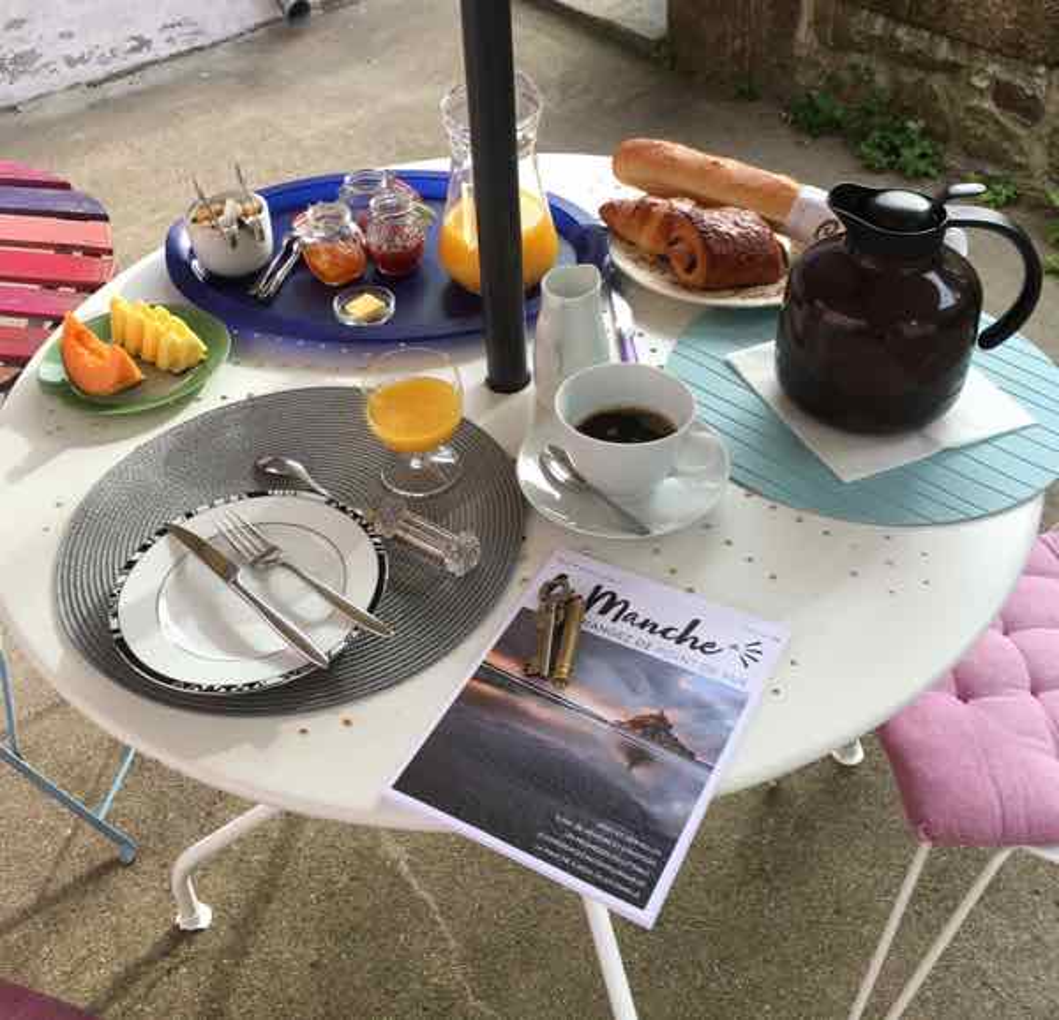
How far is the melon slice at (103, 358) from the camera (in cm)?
113.9
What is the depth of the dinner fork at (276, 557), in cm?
93.4
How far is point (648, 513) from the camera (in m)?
0.984
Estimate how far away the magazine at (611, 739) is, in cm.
82.4
